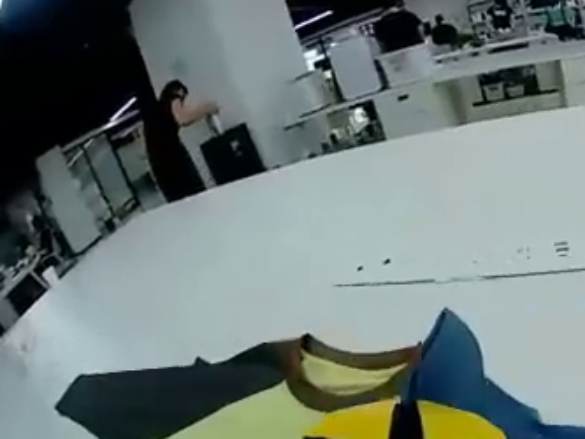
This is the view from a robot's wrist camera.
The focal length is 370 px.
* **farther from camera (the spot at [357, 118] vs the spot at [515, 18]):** the spot at [515, 18]
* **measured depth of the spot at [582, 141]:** 0.47 m
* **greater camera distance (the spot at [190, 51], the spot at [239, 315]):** the spot at [190, 51]
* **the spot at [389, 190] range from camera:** 0.63 m
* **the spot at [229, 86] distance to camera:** 2.60 m
